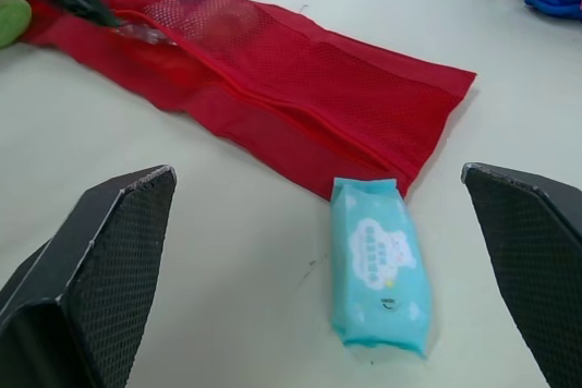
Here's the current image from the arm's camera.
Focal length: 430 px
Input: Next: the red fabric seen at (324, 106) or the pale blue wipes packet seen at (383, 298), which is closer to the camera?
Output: the pale blue wipes packet
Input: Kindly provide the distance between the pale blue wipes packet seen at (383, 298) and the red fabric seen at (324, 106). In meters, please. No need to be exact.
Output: 0.16 m
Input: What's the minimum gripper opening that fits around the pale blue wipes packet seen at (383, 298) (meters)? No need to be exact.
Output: 0.04 m
